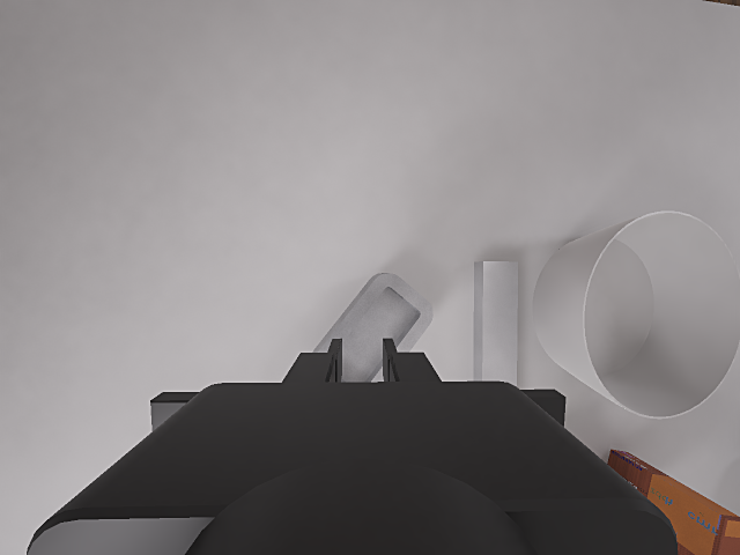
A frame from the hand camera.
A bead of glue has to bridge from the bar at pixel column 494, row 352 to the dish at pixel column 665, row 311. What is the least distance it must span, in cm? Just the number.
1.9

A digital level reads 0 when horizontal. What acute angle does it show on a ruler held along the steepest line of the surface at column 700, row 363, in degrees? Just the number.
80

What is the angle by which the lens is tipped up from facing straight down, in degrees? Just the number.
11

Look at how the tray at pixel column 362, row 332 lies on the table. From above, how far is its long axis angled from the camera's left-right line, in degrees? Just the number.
51

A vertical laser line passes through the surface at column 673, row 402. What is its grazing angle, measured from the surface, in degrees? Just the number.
8

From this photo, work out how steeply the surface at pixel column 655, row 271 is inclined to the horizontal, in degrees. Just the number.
75

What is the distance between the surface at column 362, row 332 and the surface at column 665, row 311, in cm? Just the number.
25.4

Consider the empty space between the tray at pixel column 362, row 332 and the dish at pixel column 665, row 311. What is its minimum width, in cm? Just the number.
8.5

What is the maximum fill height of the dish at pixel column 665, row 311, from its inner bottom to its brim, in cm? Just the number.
4.6

